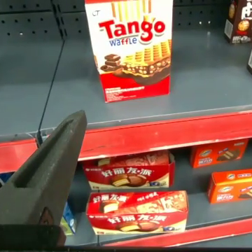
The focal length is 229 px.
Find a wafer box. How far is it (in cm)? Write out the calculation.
Pixel: (135, 48)
Edge pixels: (92, 51), (171, 51)
Apparent size = 171 - 92 = 79 px
Actual size ≈ 9.9 cm
Depth = focal length · actual size / apparent size = 229 · 9.9 / 79 = 28.7 cm
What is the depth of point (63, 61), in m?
0.413
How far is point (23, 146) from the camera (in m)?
0.278
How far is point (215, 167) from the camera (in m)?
0.702
